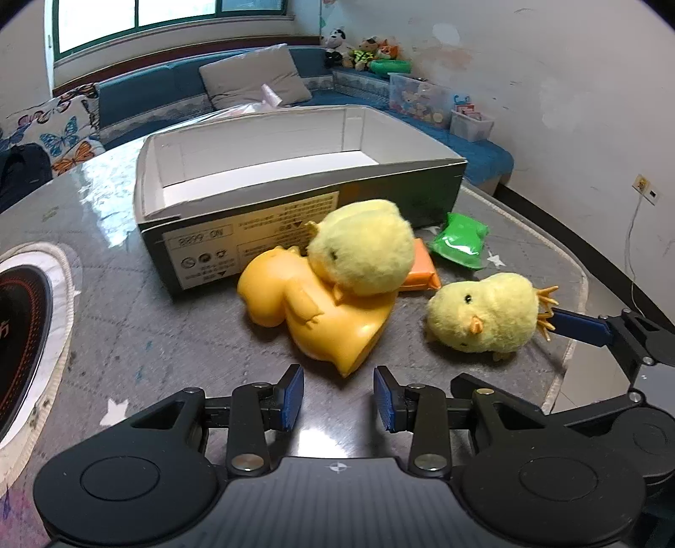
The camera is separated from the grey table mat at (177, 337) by 8 in.
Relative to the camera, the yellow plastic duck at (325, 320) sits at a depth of 6 in.
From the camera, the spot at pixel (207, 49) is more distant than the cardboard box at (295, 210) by 52 in.
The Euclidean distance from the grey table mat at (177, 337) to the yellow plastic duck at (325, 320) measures 4 in.
